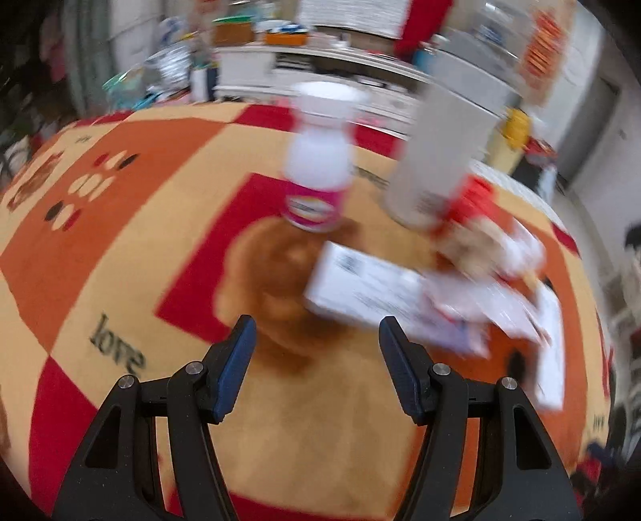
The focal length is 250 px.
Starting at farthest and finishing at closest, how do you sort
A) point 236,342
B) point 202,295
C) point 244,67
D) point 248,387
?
point 244,67, point 202,295, point 248,387, point 236,342

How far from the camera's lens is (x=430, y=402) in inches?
2.50

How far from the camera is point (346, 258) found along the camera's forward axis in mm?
158

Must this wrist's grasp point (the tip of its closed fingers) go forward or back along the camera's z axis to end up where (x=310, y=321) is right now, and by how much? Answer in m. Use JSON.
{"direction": "forward", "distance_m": 0.021}

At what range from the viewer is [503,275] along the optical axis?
183 millimetres

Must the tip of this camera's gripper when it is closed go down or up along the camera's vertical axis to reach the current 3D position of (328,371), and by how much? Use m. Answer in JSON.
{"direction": "down", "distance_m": 0.029}

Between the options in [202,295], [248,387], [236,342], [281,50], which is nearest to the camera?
[236,342]

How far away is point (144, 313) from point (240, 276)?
75mm

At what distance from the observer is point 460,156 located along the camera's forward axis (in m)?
0.148

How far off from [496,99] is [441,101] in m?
0.040

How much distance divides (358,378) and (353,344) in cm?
2.2

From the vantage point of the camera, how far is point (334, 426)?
116mm

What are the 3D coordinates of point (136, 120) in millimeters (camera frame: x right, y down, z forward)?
(-319, -249, 294)

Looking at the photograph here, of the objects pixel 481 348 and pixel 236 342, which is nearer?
pixel 236 342

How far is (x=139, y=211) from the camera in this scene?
183 millimetres

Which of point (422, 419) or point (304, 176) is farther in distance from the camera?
point (304, 176)

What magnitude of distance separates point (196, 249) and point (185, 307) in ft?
0.154

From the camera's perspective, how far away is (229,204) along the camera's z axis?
0.650 ft

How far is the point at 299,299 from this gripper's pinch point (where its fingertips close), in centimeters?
3.2

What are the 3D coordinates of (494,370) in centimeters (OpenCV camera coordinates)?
(13.4, 8.2, 13.8)

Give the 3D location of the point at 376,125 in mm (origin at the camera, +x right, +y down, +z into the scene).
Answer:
(377, -870, 1377)

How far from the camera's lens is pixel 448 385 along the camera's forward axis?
0.214 feet

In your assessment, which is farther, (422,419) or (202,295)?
(202,295)

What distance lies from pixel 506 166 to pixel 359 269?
1793 millimetres

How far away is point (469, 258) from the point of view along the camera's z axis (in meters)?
0.135

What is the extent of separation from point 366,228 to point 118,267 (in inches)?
8.19

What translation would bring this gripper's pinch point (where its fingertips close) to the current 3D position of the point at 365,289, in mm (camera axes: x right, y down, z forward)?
(29, -18, 16)
